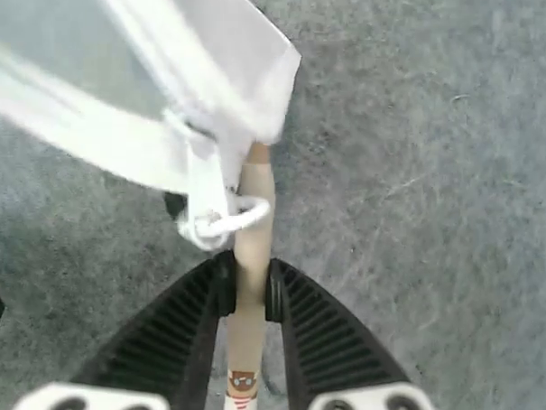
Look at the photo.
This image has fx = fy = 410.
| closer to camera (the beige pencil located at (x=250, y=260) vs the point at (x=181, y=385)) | The point at (x=181, y=385) |
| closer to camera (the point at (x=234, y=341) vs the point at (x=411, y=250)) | The point at (x=234, y=341) |
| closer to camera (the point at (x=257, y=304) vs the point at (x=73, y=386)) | The point at (x=73, y=386) |
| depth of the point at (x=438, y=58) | 28 cm |
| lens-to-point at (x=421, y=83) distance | 28 cm |
